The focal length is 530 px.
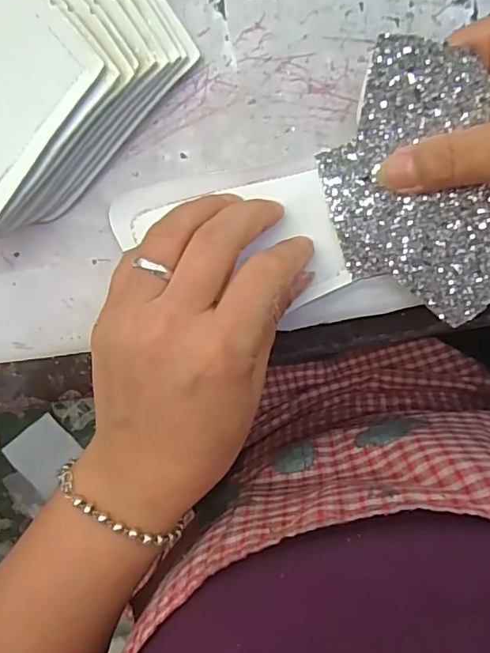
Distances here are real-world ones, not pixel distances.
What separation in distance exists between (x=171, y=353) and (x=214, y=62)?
13.9 centimetres

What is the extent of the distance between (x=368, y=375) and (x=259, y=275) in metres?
0.242

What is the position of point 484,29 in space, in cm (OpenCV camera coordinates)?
(9.0, -11.2, 20.1)

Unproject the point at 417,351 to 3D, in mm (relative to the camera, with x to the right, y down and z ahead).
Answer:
(137, 20, 421)

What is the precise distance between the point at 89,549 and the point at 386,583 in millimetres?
127

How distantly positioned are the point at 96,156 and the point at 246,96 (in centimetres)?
7.4

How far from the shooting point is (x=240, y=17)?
241mm

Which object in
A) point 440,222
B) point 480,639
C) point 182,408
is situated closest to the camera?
point 480,639

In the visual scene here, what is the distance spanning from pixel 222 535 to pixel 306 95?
0.670ft

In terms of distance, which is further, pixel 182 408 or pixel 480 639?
pixel 182 408

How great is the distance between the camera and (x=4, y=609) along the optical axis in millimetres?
236

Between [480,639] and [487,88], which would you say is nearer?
[480,639]

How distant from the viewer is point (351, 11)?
0.241 metres

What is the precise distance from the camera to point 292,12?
24.0cm

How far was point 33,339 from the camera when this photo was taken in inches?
10.45

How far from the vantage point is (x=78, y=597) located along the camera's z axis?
0.230 metres

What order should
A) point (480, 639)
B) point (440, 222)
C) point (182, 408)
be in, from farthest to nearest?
point (440, 222) → point (182, 408) → point (480, 639)

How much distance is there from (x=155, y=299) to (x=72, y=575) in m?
0.129

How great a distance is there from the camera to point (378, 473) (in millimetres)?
263

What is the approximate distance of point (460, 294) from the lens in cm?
24.7

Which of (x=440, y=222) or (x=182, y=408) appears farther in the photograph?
(x=440, y=222)

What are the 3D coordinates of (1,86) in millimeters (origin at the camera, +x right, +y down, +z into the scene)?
(-98, -97, 214)

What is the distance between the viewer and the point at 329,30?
24.2 cm
